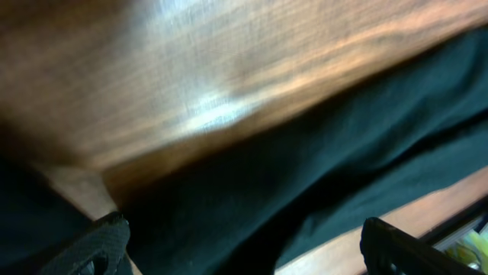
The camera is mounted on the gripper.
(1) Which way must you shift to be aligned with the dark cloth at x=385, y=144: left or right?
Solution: right
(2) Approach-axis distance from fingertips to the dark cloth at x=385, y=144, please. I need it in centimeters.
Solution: 8
